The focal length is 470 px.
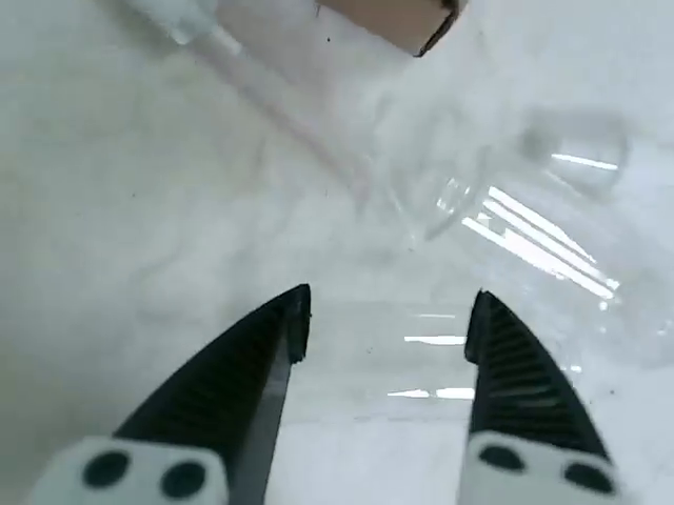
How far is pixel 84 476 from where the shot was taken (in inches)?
2.76

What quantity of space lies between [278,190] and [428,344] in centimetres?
8.3

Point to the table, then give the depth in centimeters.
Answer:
(126, 210), 18.0 centimeters

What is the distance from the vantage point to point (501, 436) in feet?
0.269

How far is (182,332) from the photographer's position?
184 mm

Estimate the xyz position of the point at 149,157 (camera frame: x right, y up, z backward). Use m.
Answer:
(-0.075, 0.036, -0.178)

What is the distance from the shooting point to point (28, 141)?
17.7 centimetres

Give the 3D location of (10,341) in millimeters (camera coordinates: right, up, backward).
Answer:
(-130, -34, -182)

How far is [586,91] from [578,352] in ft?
0.330

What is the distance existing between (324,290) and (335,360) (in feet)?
0.091

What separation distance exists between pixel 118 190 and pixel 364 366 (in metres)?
0.115

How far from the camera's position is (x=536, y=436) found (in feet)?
0.269

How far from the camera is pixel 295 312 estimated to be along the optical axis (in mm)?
128

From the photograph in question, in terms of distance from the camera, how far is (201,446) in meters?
0.081

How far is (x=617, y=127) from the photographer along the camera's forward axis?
0.179 meters
